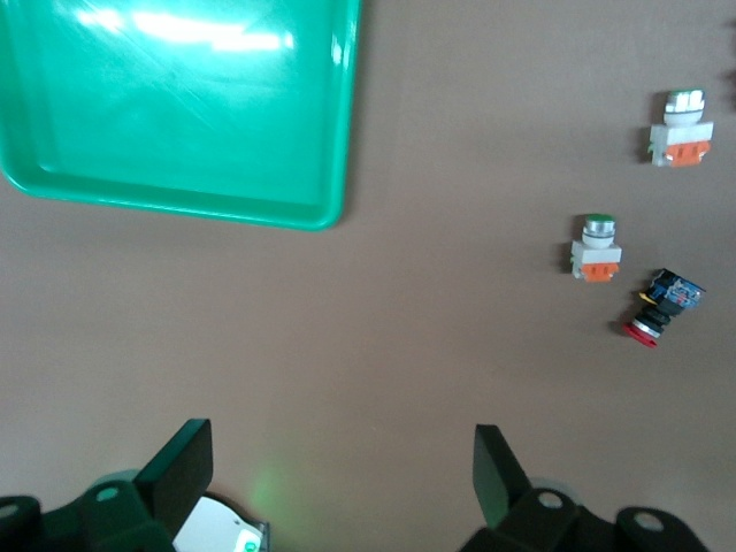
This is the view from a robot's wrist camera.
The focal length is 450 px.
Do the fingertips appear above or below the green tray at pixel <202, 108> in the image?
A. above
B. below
B

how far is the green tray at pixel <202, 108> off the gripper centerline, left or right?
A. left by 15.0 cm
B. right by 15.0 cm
A

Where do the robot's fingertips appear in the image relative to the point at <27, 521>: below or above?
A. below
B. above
B

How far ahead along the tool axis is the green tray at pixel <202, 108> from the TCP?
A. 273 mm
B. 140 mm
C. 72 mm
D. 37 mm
A

